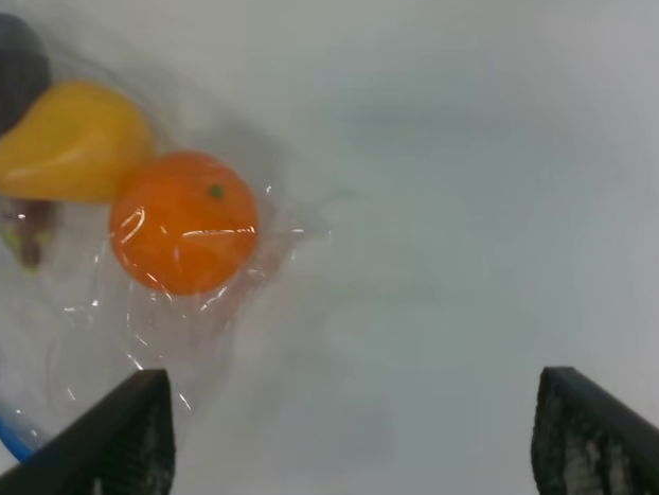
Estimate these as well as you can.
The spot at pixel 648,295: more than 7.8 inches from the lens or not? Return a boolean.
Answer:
true
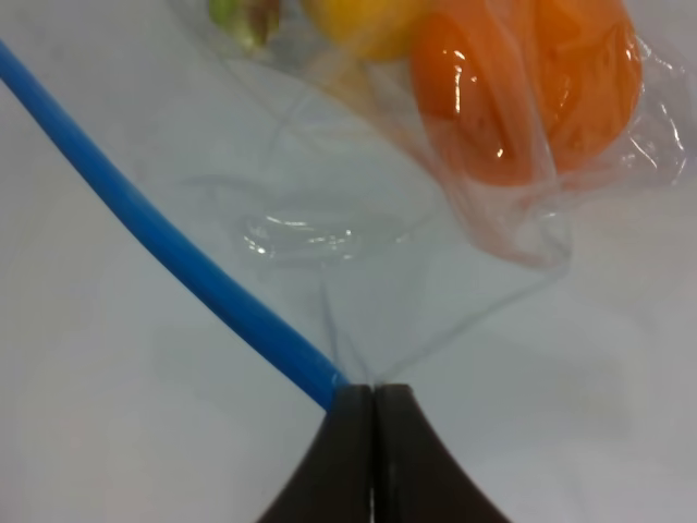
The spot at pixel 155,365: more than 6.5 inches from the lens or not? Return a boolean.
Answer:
true
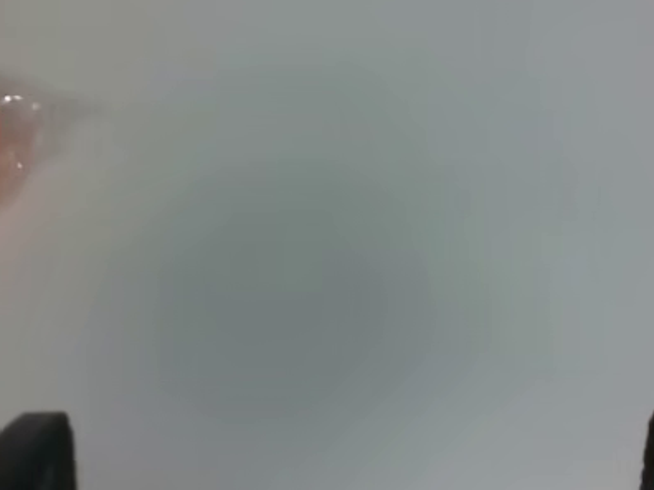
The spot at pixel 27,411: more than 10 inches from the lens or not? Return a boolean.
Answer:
true
